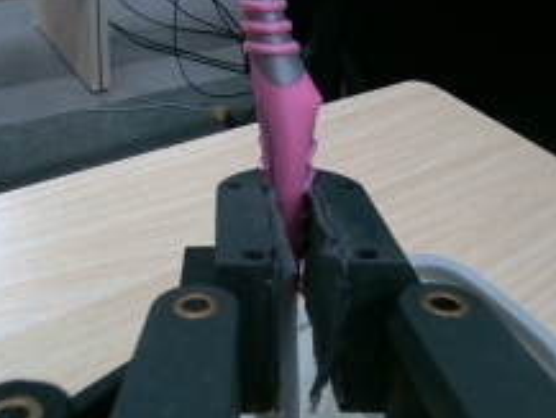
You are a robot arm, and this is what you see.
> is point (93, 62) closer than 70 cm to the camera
Nope
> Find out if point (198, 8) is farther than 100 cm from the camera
Yep
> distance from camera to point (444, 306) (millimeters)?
75 mm
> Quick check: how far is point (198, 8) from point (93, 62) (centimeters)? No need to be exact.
69 cm
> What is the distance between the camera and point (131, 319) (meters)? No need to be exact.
0.32 m
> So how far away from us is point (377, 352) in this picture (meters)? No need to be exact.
0.08 m
